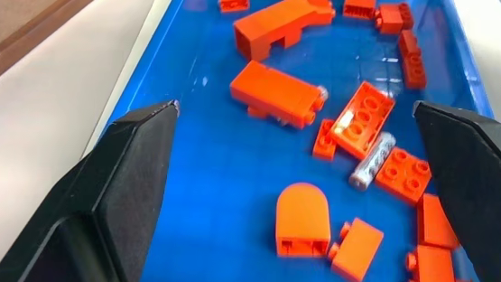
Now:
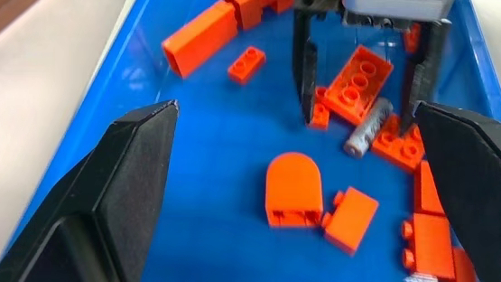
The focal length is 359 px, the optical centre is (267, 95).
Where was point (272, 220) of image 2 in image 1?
[280, 249]
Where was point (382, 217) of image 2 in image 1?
[387, 249]
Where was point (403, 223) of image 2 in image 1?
[407, 255]
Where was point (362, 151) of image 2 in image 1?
[366, 183]
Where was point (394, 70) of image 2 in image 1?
[396, 106]
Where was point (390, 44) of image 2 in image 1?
[391, 80]
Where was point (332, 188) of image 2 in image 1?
[339, 219]
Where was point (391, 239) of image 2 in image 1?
[396, 271]
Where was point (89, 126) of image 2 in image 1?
hidden
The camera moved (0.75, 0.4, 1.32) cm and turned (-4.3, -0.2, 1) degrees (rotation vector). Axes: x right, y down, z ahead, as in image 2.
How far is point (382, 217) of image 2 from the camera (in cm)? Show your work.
Same point in image 1: (387, 249)
Lens distortion: small
Corrected for the turn = (387, 249) rotated by (4.3, 0.2, -1) degrees = (387, 216)
Shift in x = 387 - 382 = 5 px, too small to triangulate
Depth by eye: about 19.8 cm
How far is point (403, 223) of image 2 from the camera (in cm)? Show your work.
Same point in image 1: (407, 255)
Lens distortion: small
Corrected for the turn = (407, 255) rotated by (4.3, 0.2, -1) degrees = (407, 222)
Shift in x = 407 - 403 = 4 px, too small to triangulate
Depth by eye: about 18.9 cm
